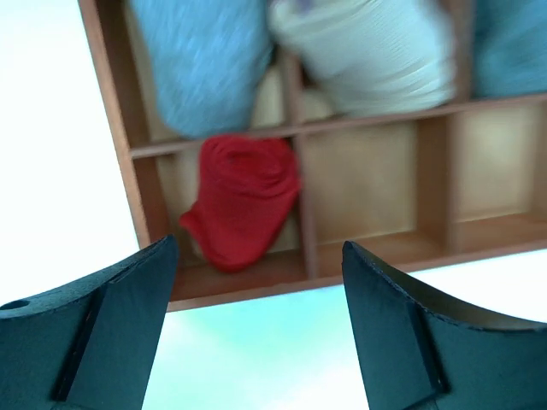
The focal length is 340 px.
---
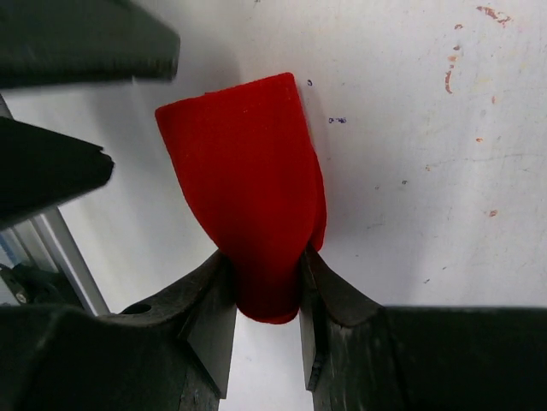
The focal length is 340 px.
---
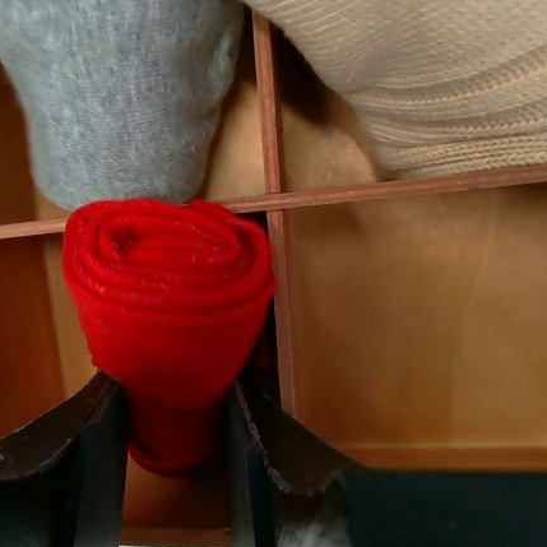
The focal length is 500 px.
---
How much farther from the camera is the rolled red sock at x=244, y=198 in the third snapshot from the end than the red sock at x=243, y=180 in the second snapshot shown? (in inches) 3.0 in.
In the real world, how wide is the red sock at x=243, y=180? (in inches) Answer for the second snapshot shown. 1.9 in.
